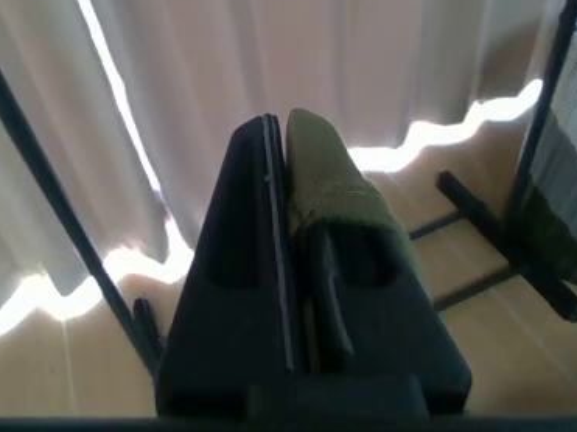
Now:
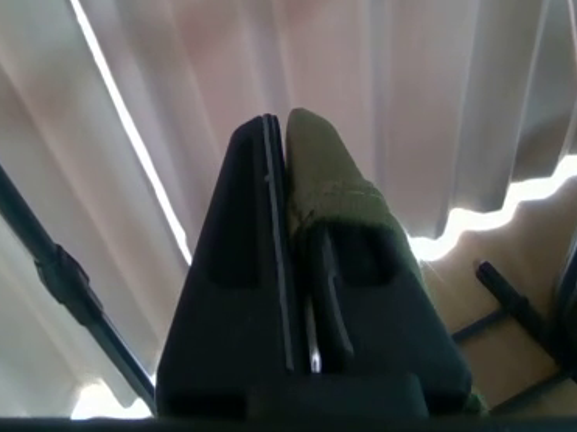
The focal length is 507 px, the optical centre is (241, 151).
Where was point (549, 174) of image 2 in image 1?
[516, 93]
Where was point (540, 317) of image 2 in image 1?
[495, 219]
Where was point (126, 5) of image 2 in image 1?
out of view
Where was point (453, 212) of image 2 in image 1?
[414, 124]
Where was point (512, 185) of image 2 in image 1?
[475, 101]
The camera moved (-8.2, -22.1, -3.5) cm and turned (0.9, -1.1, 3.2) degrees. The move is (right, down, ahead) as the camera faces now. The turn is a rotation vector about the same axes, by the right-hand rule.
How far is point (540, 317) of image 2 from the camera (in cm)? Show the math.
In image 1: (495, 219)
Lens distortion: small
Without the rotation = (495, 219) rotated by (-0.9, 1.1, -3.2) degrees = (512, 213)
Disparity in y = 213 - 317 = -104 px
Pixels from centre = 213 - 151 = 62 px
Depth = (focal length * move down - pixels from centre * move ahead) / disparity = (507 * (-22.1) - 62 * (-3.5)) / (-104) = (-11204.7 - (-217)) / (-104) = -10987.7 / (-104) = 105.7 cm
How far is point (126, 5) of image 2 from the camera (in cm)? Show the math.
In image 1: out of view, so can't triangulate
Depth ≈ 58.1 cm
